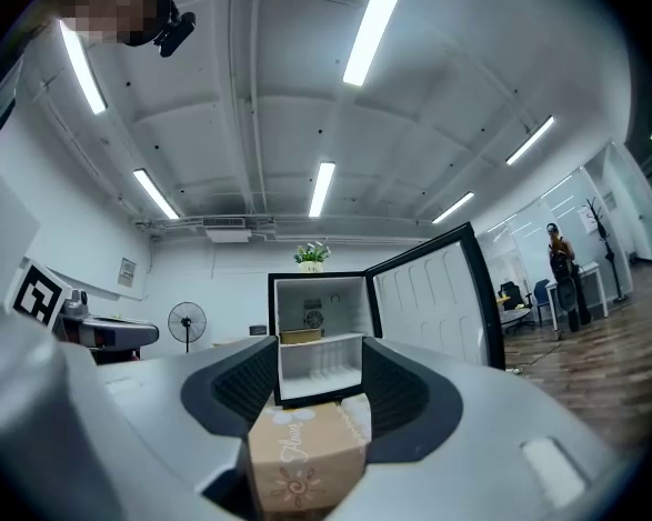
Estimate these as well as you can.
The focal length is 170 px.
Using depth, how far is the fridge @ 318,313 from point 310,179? Around 244.1 centimeters, point to point.
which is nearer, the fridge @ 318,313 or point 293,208 The fridge @ 318,313 is nearer.
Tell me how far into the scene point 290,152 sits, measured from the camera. Estimated at 202.3 centimeters.
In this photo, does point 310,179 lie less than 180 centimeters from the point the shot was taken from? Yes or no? no
